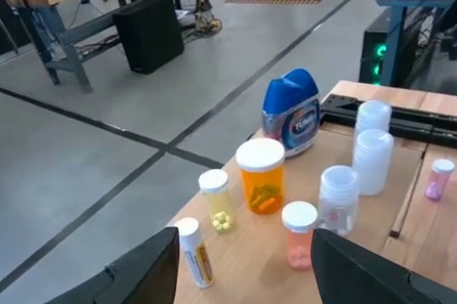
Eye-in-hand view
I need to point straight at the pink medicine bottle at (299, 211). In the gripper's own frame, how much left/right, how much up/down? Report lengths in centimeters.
right: 5.0 cm / down: 5.0 cm

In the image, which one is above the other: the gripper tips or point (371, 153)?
point (371, 153)

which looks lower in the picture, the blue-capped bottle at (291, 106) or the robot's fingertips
the robot's fingertips

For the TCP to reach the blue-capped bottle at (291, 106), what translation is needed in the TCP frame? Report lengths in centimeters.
right: 6.4 cm / up: 1.5 cm / forward: 26.7 cm

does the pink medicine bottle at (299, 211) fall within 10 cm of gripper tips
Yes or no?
no

